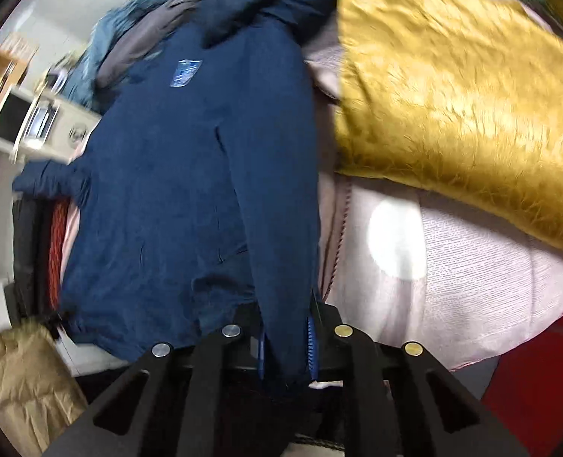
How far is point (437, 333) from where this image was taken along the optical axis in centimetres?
14.2

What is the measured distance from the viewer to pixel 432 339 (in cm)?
14.3

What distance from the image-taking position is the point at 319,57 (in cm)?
22.3

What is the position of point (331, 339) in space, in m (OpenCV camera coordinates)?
(0.019, 0.041, 0.078)

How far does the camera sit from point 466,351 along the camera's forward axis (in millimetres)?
128

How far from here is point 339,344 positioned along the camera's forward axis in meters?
0.075

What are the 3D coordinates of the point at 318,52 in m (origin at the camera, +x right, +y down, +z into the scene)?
(0.044, -0.217, 0.224)

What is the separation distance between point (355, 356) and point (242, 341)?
0.138ft

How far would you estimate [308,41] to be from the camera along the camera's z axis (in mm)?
233

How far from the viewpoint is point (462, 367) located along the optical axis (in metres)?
0.131

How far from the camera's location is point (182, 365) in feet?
0.219

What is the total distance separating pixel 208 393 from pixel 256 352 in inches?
1.02

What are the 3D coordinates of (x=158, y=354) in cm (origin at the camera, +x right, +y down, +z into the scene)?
(-4.4, 4.5, 6.6)

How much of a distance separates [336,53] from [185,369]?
31.3 cm

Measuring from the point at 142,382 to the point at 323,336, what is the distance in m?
0.069

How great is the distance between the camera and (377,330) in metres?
0.155
